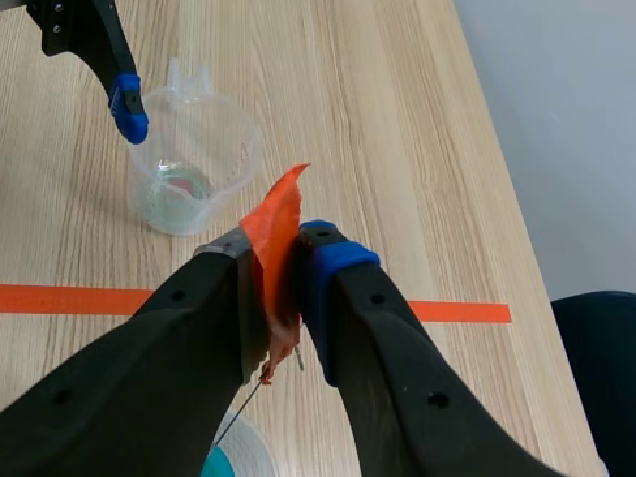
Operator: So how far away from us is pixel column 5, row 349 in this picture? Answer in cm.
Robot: 33.7
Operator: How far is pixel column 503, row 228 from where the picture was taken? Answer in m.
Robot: 0.577
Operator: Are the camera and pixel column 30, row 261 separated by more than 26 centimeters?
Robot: Yep.
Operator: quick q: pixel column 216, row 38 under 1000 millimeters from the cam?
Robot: Yep.
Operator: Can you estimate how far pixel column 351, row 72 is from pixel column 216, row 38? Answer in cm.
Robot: 15.6
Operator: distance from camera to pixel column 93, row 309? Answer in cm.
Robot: 36.8
